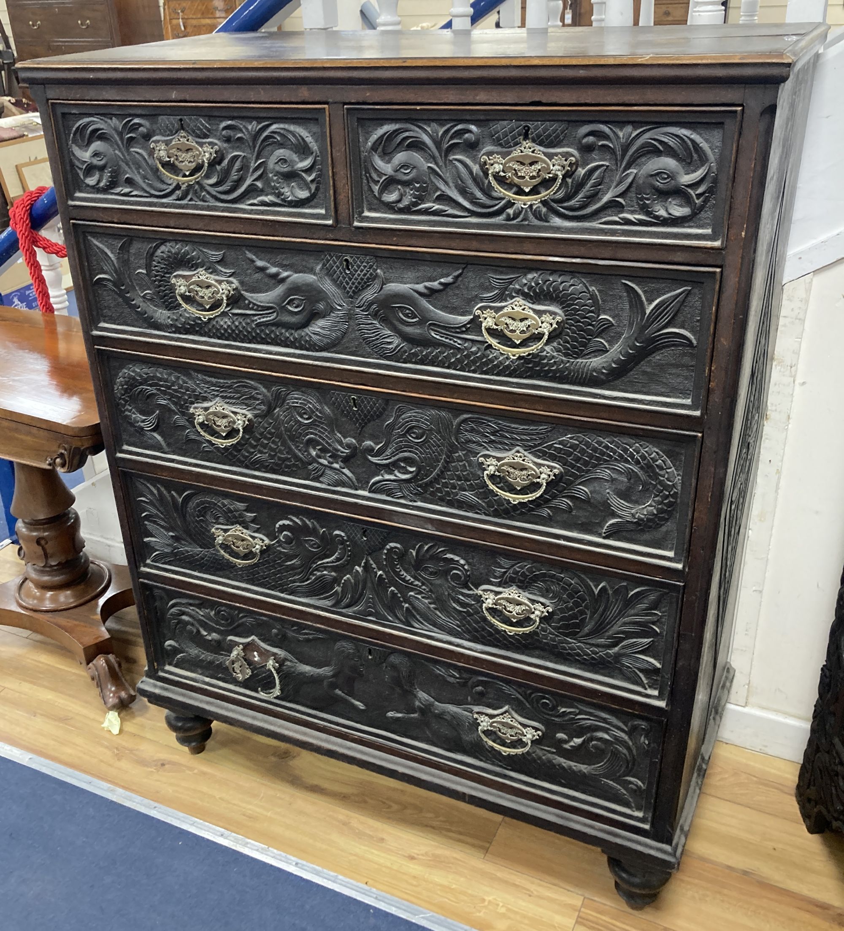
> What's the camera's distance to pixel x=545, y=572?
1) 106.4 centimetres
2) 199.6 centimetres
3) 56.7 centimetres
2
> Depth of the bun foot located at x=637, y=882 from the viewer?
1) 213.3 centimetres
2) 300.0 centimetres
1
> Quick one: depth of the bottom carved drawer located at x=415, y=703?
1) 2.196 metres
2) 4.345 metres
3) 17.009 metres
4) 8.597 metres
1
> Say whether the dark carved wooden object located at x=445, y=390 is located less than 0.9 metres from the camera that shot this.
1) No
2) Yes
1
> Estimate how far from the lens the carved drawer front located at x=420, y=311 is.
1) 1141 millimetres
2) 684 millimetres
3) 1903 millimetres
3
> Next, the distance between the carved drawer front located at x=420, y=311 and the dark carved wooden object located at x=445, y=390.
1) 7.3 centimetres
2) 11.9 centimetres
2
